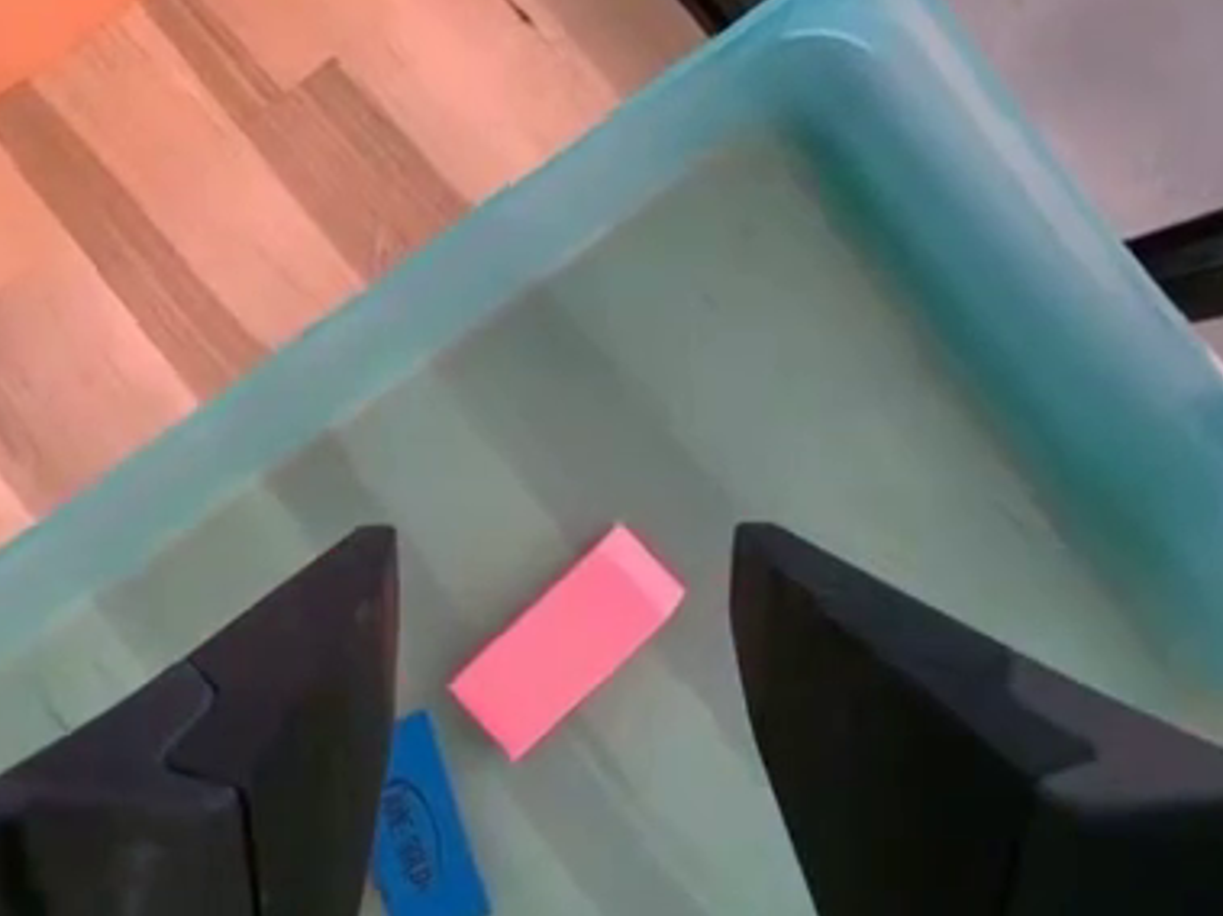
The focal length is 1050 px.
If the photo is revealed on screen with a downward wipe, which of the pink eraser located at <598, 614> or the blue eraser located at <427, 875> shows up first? The pink eraser.
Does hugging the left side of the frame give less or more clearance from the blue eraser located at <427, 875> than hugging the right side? Less.
